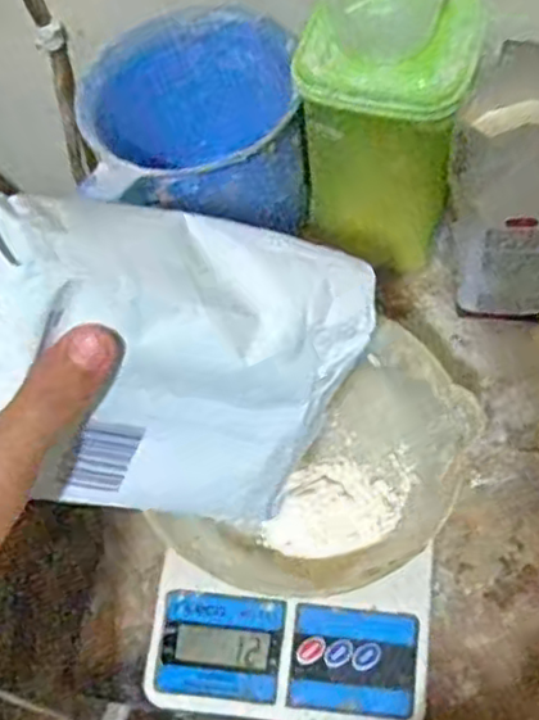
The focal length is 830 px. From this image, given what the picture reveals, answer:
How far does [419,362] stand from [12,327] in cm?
26.5

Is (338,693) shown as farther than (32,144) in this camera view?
No

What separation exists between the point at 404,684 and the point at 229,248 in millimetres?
261

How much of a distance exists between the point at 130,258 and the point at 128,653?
0.28 metres

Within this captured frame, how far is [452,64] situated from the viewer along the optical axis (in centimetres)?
46.5

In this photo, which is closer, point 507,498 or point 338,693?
point 338,693

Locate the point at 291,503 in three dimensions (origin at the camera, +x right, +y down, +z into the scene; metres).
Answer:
(0.013, 0.081, 0.462)

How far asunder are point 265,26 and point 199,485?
1.163ft

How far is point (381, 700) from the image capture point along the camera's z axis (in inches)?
16.99

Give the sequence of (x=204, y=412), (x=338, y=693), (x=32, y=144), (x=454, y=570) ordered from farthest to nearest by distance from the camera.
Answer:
(x=32, y=144) > (x=454, y=570) > (x=338, y=693) > (x=204, y=412)

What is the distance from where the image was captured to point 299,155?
1.783ft

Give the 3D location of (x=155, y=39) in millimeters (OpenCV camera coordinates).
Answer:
(-72, -204, 556)

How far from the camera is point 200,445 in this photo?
327 millimetres

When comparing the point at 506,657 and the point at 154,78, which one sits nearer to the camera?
the point at 506,657

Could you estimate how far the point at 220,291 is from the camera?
0.991 feet

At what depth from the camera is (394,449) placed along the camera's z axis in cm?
48.1

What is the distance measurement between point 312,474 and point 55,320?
24.2 centimetres

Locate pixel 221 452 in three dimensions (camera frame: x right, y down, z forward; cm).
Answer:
(-1.9, 3.7, 33.2)

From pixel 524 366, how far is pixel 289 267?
0.28 m

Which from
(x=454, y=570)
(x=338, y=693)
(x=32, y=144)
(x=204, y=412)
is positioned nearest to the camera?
(x=204, y=412)

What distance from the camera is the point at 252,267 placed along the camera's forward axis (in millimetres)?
313

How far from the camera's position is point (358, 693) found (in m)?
0.43

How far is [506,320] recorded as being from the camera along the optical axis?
0.56m
